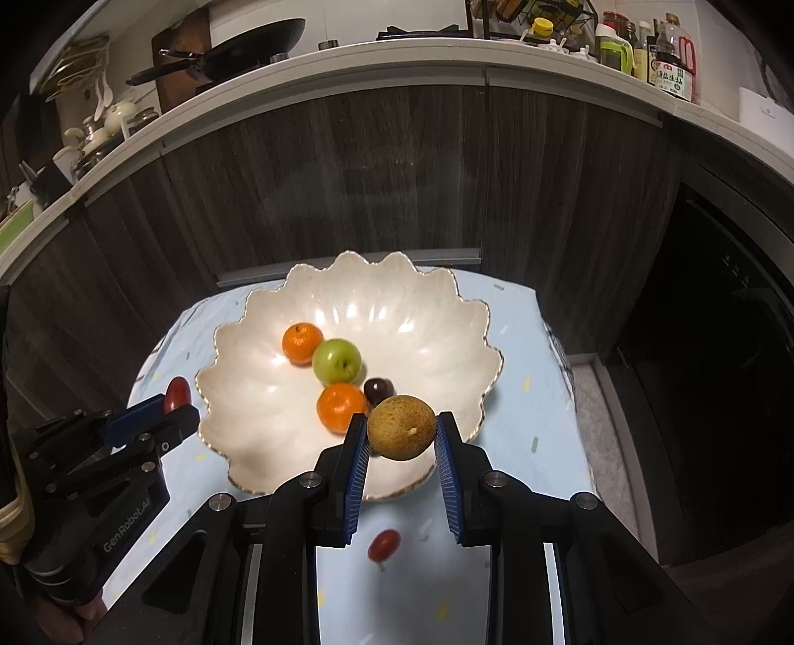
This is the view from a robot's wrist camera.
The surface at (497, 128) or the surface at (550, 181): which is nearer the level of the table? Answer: the surface at (550, 181)
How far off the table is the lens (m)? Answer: about 0.261 m
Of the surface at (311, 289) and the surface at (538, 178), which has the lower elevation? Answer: the surface at (311, 289)
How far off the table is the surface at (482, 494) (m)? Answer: about 0.180 m
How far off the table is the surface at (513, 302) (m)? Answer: about 0.000 m
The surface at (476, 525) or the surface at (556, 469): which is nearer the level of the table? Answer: the surface at (556, 469)
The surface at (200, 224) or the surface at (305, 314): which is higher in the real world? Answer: the surface at (200, 224)
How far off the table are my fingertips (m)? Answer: about 0.139 m
